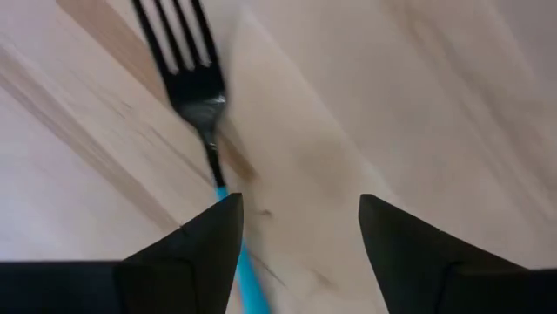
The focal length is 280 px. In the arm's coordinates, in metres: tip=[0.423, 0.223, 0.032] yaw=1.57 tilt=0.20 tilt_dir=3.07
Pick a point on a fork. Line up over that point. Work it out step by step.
Fork: at (196, 78)
Where the gripper would land: (301, 191)
Gap right in the picture: about -0.046 m
Gap up in the picture: about 0.052 m
Picture right, in the arm's axes = (cos(yaw), sin(yaw)) = (cos(1.57), sin(1.57)) = (0.001, 1.000)
Picture up, in the arm's axes = (-sin(yaw), cos(yaw)) = (-1.000, 0.001)
Move = gap right * picture right + gap up * picture up = -0.046 * (0.001, 1.000) + 0.052 * (-1.000, 0.001) = (-0.052, -0.046) m
Goal = tip + move = (0.423, 0.223) + (-0.052, -0.046) = (0.371, 0.177) m
Distance to move = sqrt((-0.052)^2 + (-0.046)^2) = 0.069 m
Lined up to begin with (within 0.02 m)? 0.069 >= 0.02, so no
